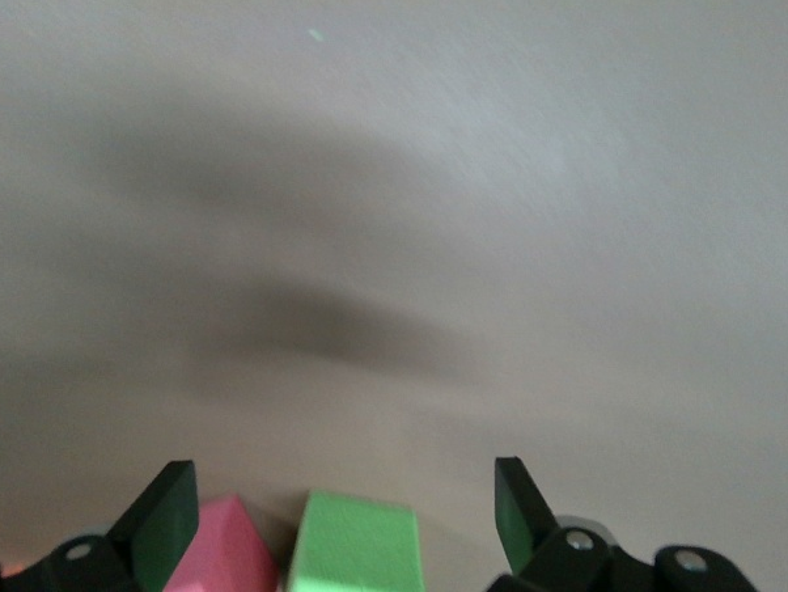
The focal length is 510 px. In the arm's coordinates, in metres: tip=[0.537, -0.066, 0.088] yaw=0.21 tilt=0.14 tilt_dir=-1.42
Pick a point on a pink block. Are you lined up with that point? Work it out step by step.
Pink block: at (227, 558)
Going straight down, the gripper lands at: (357, 354)
Gap right in the picture ≈ -0.065 m
Gap up in the picture ≈ -0.095 m
Picture right, in the arm's axes = (cos(yaw), sin(yaw)) = (cos(0.21), sin(0.21)) = (0.978, 0.208)
Picture up, in the arm's axes = (-sin(yaw), cos(yaw)) = (-0.208, 0.978)
Move = gap right × picture right + gap up × picture up = -0.065 × (0.978, 0.208) + (-0.095) × (-0.208, 0.978) = (-0.044, -0.106) m
Target = tip + move = (0.537, -0.066) + (-0.044, -0.106) = (0.493, -0.172) m
Distance to move = √((-0.044)² + (-0.106)²) = 0.115 m
Lined up (within 0.02 m)? 0.115 ≥ 0.02, so no
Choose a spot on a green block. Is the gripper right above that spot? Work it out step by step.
Green block: at (358, 545)
Going straight down, the gripper lands at: (357, 354)
Gap right in the picture ≈ -0.001 m
Gap up in the picture ≈ -0.088 m
Picture right, in the arm's axes = (cos(yaw), sin(yaw)) = (cos(0.21), sin(0.21)) = (0.978, 0.208)
Picture up, in the arm's axes = (-sin(yaw), cos(yaw)) = (-0.208, 0.978)
Move = gap right × picture right + gap up × picture up = -0.001 × (0.978, 0.208) + (-0.088) × (-0.208, 0.978) = (0.017, -0.086) m
Target = tip + move = (0.537, -0.066) + (0.017, -0.086) = (0.554, -0.152) m
Distance to move = √(0.017² + (-0.086)²) = 0.088 m
Lined up (within 0.02 m)? 0.088 ≥ 0.02, so no
